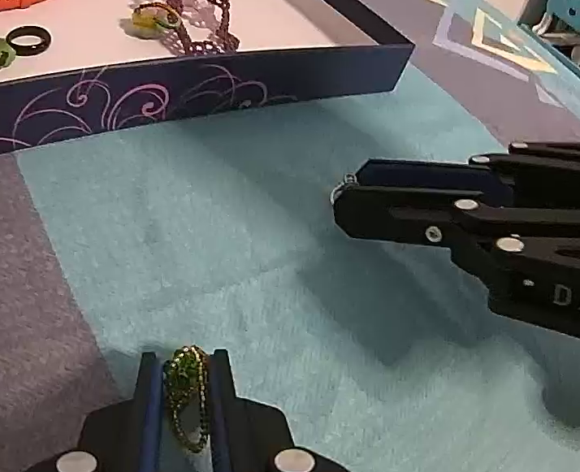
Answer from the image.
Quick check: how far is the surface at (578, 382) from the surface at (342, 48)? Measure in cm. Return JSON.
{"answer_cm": 18.0}
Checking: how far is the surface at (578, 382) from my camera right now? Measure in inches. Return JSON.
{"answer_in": 7.1}
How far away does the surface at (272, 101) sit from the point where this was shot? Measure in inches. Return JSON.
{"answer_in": 8.7}
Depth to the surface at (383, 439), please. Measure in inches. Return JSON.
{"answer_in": 5.4}
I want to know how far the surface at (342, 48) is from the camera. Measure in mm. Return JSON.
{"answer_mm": 221}
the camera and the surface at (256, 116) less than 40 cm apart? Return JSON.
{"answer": true}
